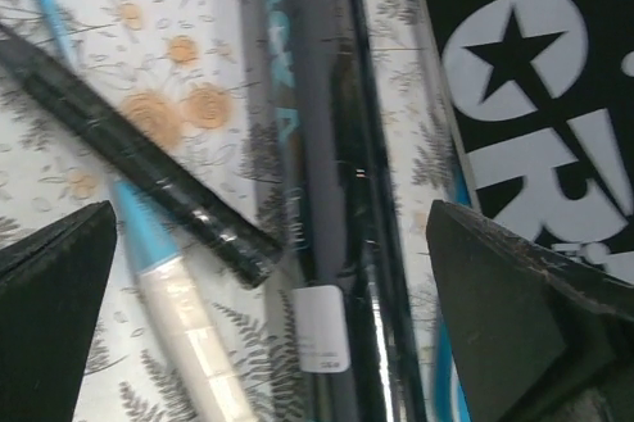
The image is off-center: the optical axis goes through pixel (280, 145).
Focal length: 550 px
<question>Can you work out the 3D position of the black tube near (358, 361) relative to the camera? Please use x right, y down, z forward and give the numbers in cm.</question>
<answer>[4.1, 11.1, 28.3]</answer>
<question>How would the fingertips need to move, in cm along the camera axes x right, y down, z forward, to reach the black-wrapped racket handle? Give x, y, z.</question>
<answer>[-10.2, -4.4, 11.6]</answer>
